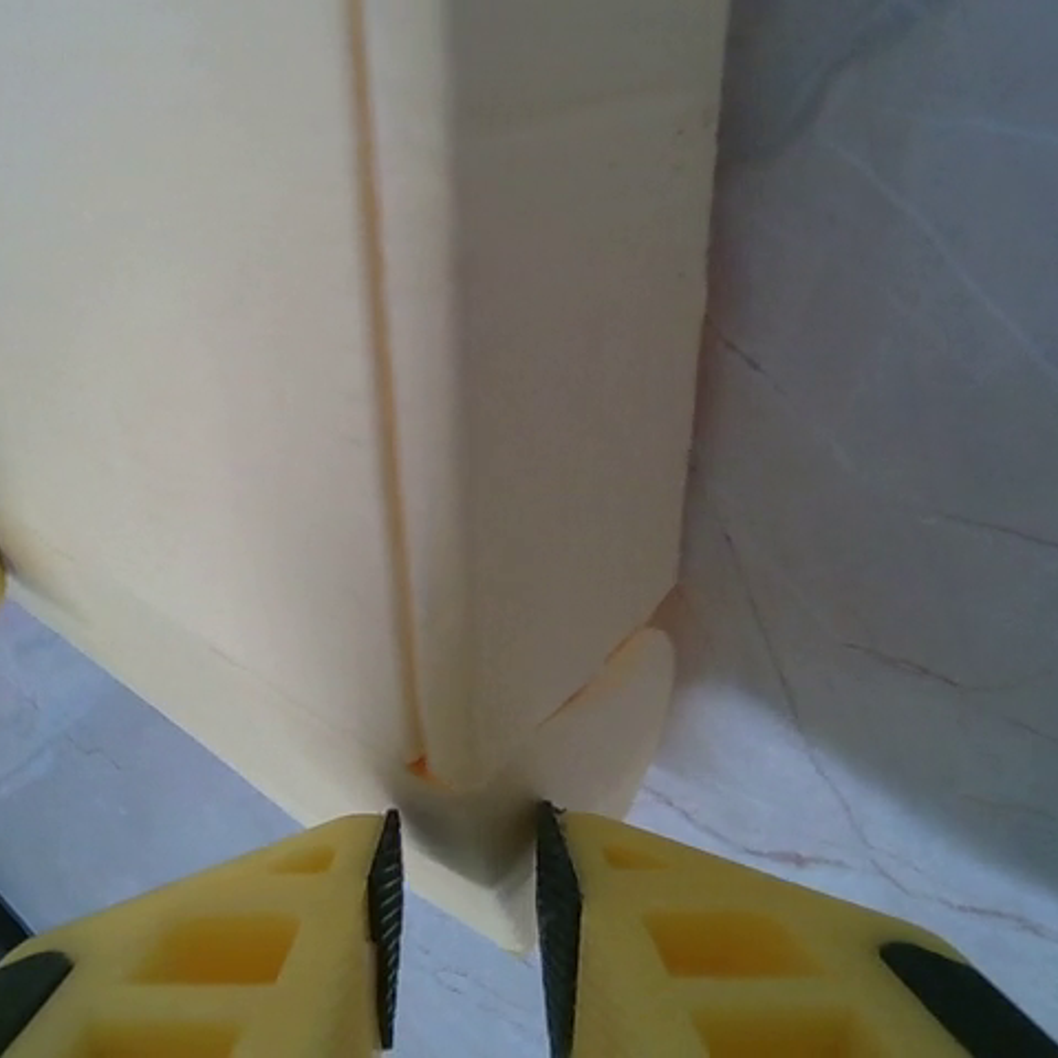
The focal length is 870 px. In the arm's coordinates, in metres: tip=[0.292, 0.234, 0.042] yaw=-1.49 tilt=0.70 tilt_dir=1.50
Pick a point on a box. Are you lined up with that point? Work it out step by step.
Box: pixel (155, 331)
Spot straight below the gripper: (466, 858)
Gap right in the picture ~ -0.026 m
Gap up in the picture ~ 0.055 m
Picture right, in the arm's axes = (cos(yaw), sin(yaw)) = (cos(-1.49), sin(-1.49)) = (0.081, -0.997)
Picture up, in the arm's axes = (-sin(yaw), cos(yaw)) = (0.997, 0.081)
Move = gap right * picture right + gap up * picture up = -0.026 * (0.081, -0.997) + 0.055 * (0.997, 0.081) = (0.053, 0.030) m
New position = tip + move = (0.292, 0.234) + (0.053, 0.030) = (0.345, 0.264) m
Length of the move = sqrt(0.053**2 + 0.030**2) = 0.061 m
Lined up (within 0.02 m)? 0.061 >= 0.02, so no
